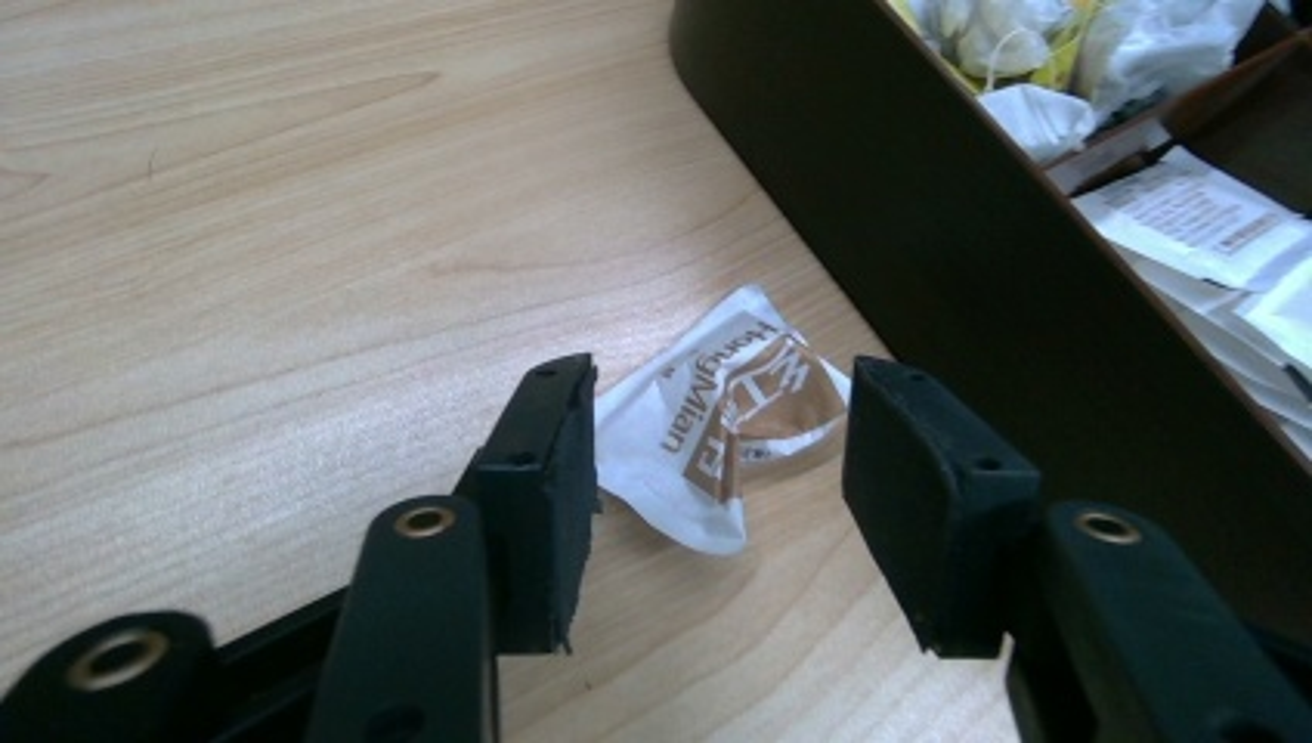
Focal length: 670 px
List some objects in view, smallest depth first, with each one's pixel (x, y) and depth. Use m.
white plastic bag: [1044, 122]; 0.137 m
dark brown box: [970, 261]; 0.138 m
white brown tea packet: [741, 391]; 0.146 m
white paper packet: [1282, 314]; 0.153 m
white paper packet: [1260, 376]; 0.154 m
white plastic bag: [1134, 51]; 0.157 m
white paper packet: [1199, 295]; 0.158 m
white paper packet: [1186, 215]; 0.176 m

